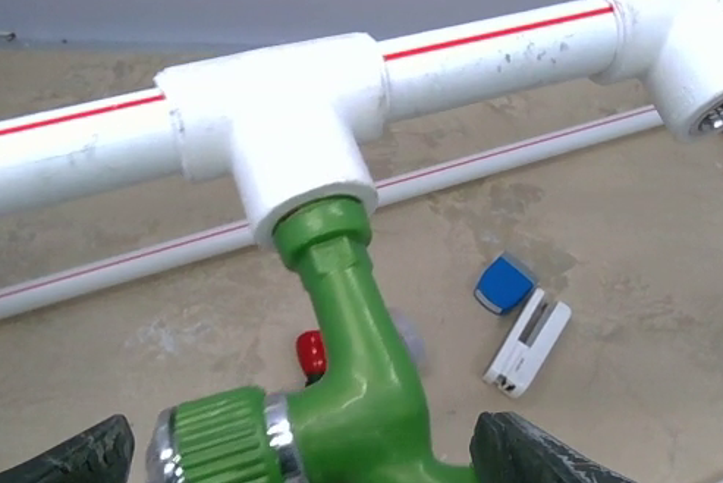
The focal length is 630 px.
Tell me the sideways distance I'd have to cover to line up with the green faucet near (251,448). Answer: Should be 0.016 meters left.
